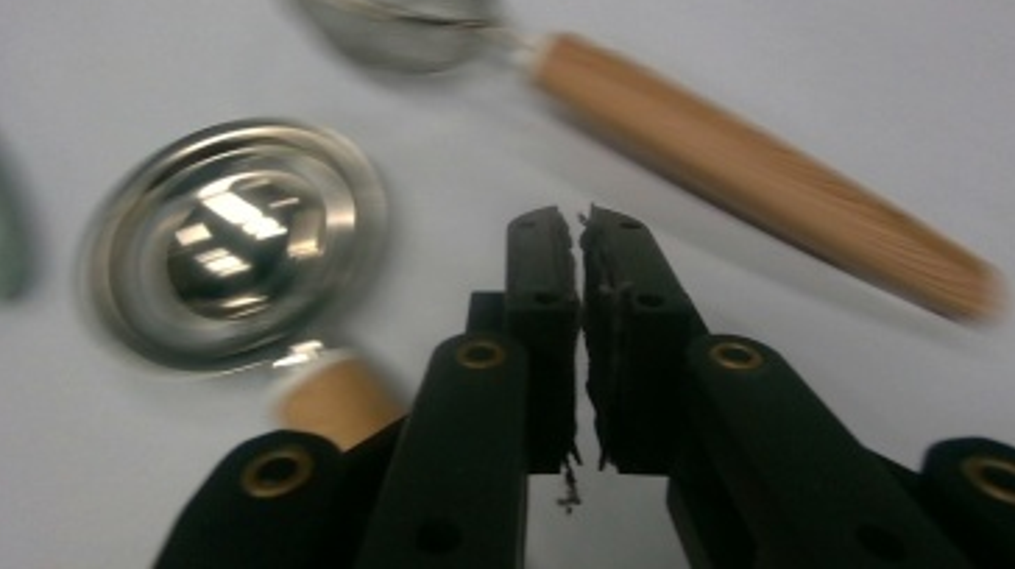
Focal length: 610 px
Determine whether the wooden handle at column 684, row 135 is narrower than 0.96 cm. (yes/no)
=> no
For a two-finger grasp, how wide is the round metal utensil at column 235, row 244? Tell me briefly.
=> Roughly 7.5 cm.
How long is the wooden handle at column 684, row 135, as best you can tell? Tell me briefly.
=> 12.0 cm, roughly.
